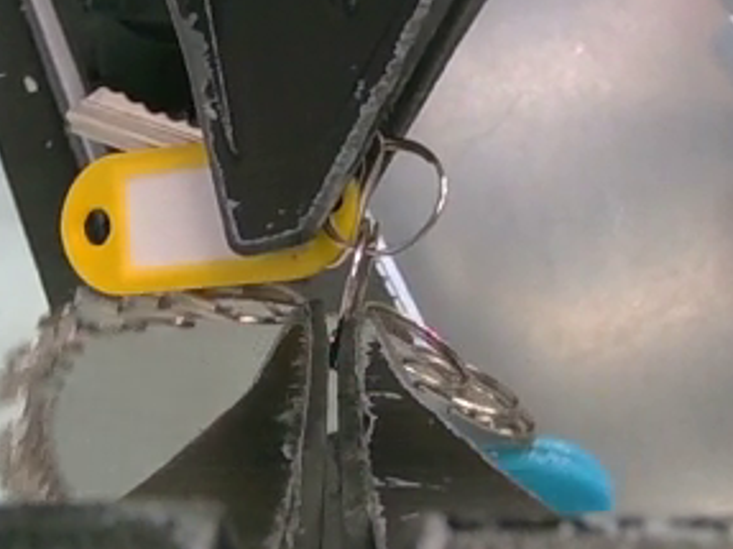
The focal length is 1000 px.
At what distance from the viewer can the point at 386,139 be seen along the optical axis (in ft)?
0.47

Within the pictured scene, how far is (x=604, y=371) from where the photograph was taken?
20.51 inches

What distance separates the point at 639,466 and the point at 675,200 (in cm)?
17.7

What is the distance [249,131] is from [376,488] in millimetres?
68

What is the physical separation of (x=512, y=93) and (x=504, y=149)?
0.05 m

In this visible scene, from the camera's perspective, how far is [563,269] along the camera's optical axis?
546mm

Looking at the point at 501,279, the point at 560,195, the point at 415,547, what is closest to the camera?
the point at 415,547

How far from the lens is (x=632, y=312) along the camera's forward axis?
546 mm

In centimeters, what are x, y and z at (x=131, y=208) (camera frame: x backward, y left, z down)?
(-15.1, 3.6, -1.0)

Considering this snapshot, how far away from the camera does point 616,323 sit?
0.54 m

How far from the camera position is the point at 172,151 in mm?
148

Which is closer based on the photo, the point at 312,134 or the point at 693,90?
the point at 312,134

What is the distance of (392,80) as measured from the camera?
13.2 centimetres

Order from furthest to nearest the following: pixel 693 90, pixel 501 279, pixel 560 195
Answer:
pixel 693 90, pixel 560 195, pixel 501 279

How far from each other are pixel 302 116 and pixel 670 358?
441mm

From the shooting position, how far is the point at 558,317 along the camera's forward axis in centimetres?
53.0

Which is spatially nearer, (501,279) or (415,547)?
(415,547)

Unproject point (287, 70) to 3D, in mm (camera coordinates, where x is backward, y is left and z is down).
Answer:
(-136, 11, -28)

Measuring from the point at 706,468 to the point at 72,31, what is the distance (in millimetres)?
397

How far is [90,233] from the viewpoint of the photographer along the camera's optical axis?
6.18 inches

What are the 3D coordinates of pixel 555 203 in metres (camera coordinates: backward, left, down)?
(-0.569, -0.107, -0.041)

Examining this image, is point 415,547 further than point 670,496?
No

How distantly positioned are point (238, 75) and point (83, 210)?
36 millimetres
